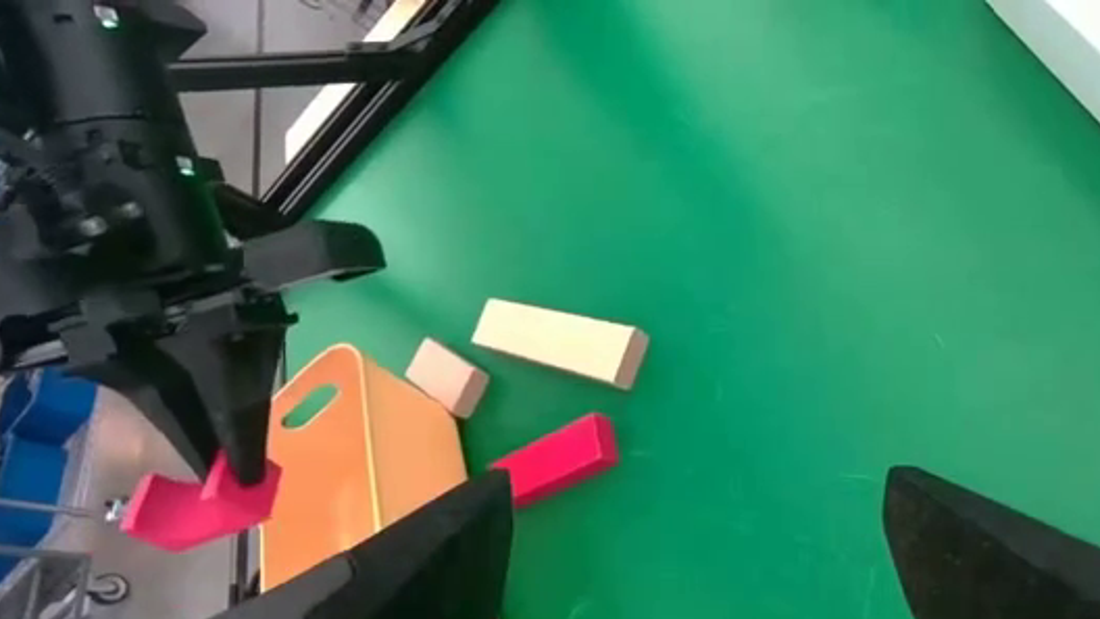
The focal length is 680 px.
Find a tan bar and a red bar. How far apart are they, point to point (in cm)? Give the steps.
Tan bar: at (561, 340), depth ≈ 35.4 cm
Red bar: at (555, 459), depth ≈ 33.1 cm
Difference across the image ≈ 6.0 cm
Depth difference = 35.4 - 33.1 = 2.3 cm
Total distance = sqrt(difference across the image^2 + depth difference^2) = sqrt(6.0^2 + 2.3^2) = 6.4 cm
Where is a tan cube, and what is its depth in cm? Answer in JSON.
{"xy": [446, 376], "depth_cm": 40.3}
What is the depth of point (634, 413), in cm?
33.2
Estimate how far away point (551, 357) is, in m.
0.356
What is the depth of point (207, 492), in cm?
30.8
